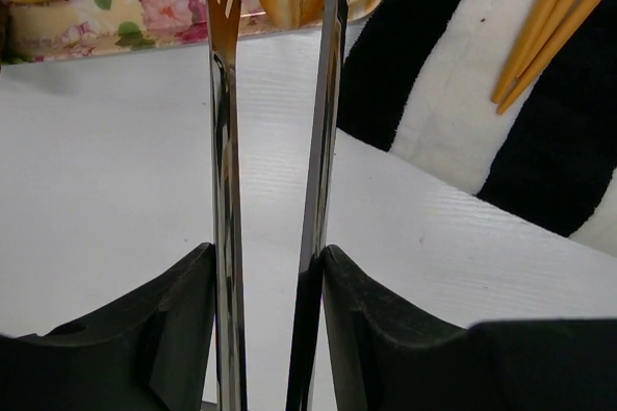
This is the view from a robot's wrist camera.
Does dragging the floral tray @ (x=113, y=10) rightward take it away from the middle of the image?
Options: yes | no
no
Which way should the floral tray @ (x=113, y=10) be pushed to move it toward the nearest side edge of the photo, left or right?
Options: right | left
left
